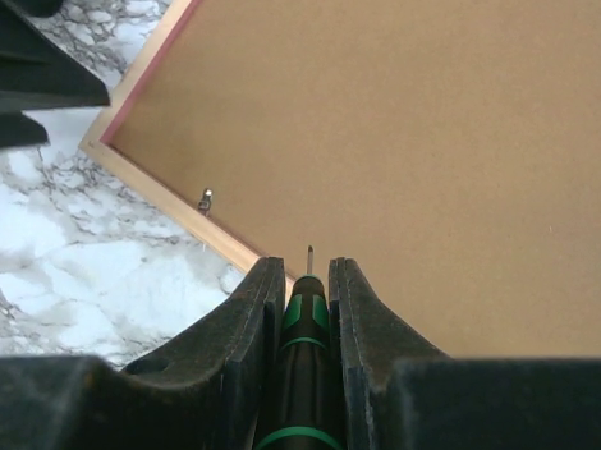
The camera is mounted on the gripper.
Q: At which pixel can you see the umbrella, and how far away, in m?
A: The camera can't see the umbrella from here.
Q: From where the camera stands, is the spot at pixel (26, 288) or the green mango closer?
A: I'd need a view that shows the green mango, and this one doesn't.
